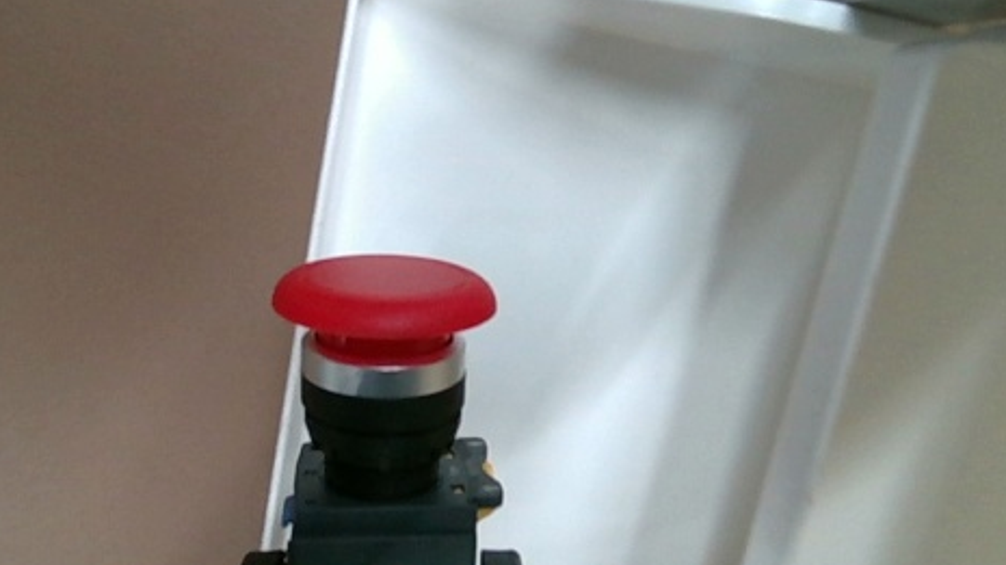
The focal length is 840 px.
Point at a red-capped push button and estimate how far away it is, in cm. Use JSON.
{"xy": [375, 308], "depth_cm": 14.3}
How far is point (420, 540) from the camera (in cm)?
14.7
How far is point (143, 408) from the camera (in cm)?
36.2
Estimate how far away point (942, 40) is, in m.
0.167
